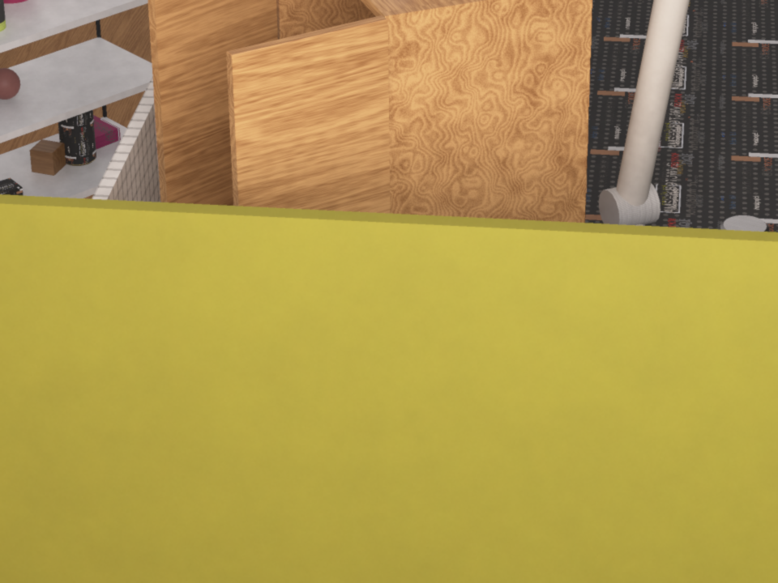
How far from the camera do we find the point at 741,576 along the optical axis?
2637 millimetres

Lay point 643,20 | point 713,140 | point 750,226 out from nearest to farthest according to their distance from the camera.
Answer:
point 750,226 < point 713,140 < point 643,20

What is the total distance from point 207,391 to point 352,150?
406 millimetres

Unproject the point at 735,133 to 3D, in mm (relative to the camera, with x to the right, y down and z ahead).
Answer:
(543, -248, 3845)

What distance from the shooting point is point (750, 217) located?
3.341m

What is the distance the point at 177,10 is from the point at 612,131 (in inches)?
38.53

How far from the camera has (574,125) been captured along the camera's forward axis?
2.979 meters

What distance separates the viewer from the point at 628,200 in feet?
10.880

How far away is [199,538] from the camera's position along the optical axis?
8.863 ft

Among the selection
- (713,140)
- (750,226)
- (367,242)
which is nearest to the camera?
(367,242)

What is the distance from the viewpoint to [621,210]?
10.872 ft

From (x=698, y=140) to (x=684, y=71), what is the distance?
257 mm

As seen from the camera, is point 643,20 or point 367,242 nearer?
point 367,242

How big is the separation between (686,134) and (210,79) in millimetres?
960

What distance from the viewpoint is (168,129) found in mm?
3166

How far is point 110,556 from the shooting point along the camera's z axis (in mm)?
2729

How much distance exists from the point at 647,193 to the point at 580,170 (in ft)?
1.081

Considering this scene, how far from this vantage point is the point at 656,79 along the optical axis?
3176 mm

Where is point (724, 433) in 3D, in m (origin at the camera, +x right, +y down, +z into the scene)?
(0.349, 0.148, 2.550)

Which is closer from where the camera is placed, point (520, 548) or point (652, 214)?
point (520, 548)

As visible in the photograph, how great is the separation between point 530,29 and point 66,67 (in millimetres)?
1823

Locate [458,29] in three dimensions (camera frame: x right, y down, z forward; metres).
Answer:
(0.081, -0.306, 2.858)
